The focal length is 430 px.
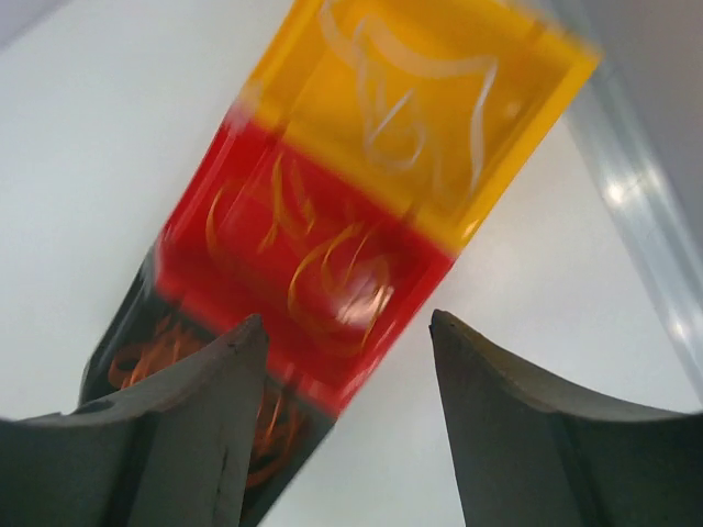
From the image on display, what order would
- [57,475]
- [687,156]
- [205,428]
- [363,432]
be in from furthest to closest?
[363,432] > [687,156] > [205,428] > [57,475]

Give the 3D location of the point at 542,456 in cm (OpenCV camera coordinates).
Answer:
(2.8, 2.8, 6.4)

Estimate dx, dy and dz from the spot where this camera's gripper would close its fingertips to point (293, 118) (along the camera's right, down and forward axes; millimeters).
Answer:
(-32, -103, 91)

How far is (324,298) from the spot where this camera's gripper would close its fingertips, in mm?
164

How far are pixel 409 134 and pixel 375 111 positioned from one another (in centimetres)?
2.9

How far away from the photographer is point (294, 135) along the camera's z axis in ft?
0.779

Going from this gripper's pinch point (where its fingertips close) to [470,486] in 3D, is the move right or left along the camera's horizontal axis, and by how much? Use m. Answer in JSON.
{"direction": "right", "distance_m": 0.030}

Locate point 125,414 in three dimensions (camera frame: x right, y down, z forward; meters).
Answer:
(-0.035, 0.022, 0.066)

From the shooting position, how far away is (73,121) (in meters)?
0.340

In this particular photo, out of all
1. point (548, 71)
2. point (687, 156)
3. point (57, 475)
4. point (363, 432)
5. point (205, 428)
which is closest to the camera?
point (57, 475)

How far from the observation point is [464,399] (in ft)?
0.358

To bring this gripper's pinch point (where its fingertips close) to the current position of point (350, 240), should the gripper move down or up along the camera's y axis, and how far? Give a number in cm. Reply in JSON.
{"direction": "up", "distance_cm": 3.7}

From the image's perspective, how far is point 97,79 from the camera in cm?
33.2

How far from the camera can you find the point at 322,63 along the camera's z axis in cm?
30.0

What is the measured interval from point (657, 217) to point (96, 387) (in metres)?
0.414

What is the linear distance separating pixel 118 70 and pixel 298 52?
0.154 meters

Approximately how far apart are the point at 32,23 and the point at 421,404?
0.422 meters

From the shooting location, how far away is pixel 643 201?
0.288 metres

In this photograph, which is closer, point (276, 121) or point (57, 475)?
point (57, 475)

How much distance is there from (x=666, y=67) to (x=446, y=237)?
0.178 meters

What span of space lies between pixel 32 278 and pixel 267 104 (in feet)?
0.917

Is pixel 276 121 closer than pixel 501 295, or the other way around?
pixel 276 121

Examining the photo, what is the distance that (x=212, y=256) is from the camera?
1.040ft

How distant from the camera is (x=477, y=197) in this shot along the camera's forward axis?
0.752ft

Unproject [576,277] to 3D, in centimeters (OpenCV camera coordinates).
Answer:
(15.4, 0.5, 29.5)

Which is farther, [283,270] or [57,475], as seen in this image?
[283,270]

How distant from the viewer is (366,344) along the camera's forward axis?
259mm
